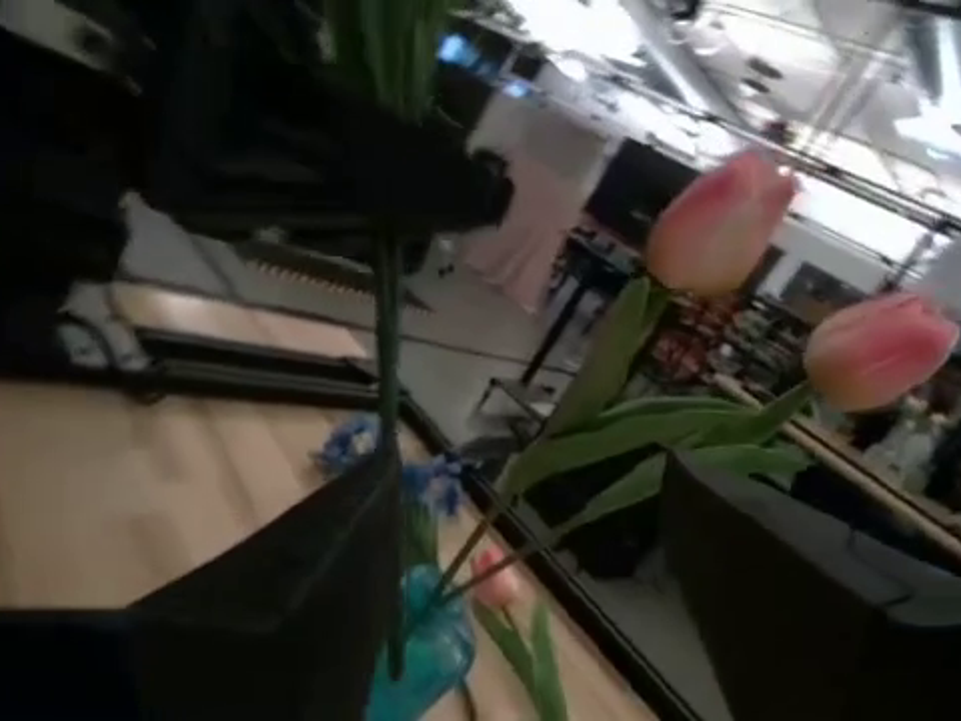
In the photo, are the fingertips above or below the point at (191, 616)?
The fingertips appear above the point at (191, 616) in the photo.

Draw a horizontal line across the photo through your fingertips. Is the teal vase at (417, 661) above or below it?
The teal vase at (417, 661) appears below the fingertips in the photo.

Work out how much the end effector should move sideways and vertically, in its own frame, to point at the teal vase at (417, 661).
It's 4.0 cm to the left and 19.0 cm down in the gripper's frame.

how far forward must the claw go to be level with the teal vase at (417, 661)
Roughly 14.8 cm.

